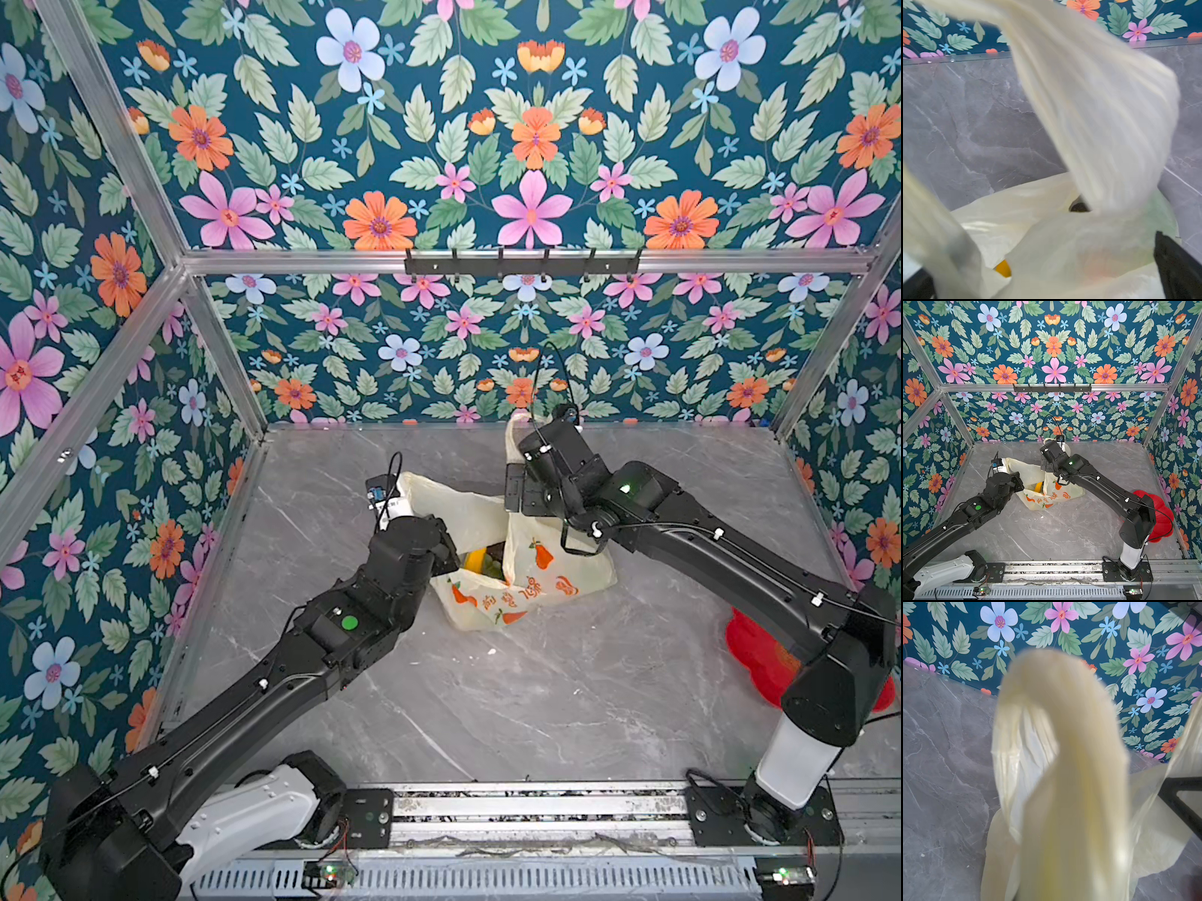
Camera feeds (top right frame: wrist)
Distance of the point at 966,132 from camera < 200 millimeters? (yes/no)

No.

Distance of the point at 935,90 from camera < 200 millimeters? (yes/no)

No.

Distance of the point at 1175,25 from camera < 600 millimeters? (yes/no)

Yes.

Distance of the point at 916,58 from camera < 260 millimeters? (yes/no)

No.

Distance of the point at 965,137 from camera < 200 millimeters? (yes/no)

No.

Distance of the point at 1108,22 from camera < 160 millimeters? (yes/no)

No.

